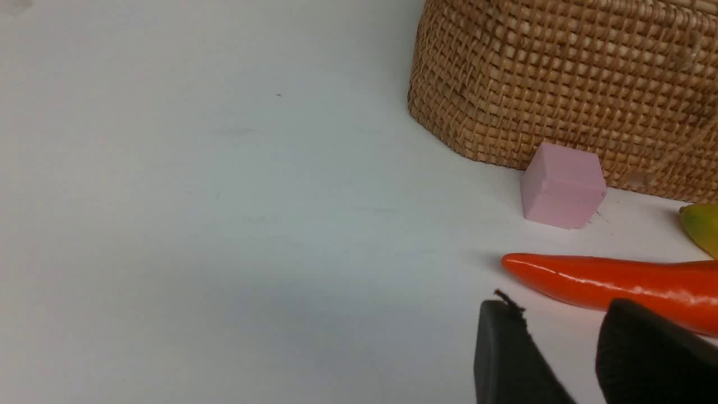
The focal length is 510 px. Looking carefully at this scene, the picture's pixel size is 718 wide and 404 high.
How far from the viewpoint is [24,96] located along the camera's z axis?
0.307 m

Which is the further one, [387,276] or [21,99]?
[21,99]

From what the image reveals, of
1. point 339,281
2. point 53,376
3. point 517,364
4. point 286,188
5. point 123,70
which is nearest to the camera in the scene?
point 517,364

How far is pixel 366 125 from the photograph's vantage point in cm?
34.9

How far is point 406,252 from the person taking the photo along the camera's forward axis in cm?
26.8

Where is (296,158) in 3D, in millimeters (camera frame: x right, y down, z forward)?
(-40, -30, 309)

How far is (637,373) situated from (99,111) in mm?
312

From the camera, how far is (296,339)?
0.218 meters

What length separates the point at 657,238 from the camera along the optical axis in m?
0.315

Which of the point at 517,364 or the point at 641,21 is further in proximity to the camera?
the point at 641,21

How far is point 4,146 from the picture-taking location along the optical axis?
273 millimetres

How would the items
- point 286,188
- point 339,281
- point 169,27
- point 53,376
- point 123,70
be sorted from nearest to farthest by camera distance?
point 53,376
point 339,281
point 286,188
point 123,70
point 169,27

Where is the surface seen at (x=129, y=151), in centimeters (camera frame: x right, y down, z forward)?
(-13.2, -3.2, 28.8)

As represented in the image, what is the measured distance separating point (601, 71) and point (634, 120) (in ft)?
0.138

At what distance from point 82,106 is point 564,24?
0.926 ft

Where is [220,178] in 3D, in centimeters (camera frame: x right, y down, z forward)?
(-8.0, -1.7, 28.5)

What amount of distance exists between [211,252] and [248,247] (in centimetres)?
1.8

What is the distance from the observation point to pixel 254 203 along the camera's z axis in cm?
27.5

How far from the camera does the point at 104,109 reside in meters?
0.311

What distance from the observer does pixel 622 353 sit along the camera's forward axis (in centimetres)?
10.8

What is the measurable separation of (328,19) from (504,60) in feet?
0.740

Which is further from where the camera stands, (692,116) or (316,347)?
(692,116)

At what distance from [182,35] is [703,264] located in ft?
1.250
